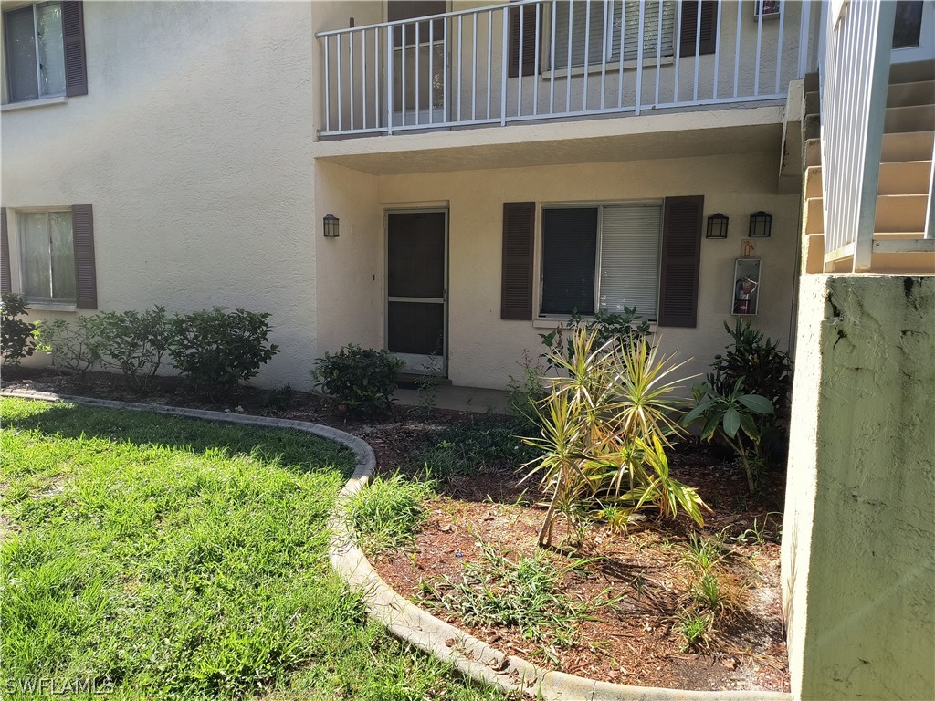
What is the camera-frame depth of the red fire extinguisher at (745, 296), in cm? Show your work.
Edges: (748, 277), (743, 315)
True size across the line of sight ≈ 41.6 cm
Size in the image = √((748 − 743)² + (315 − 277)²) = 38 px
Focal length ≈ 570 px
Depth = focal length × true size ÷ size in the image = 570 × 41.6 ÷ 38 = 624.0 cm
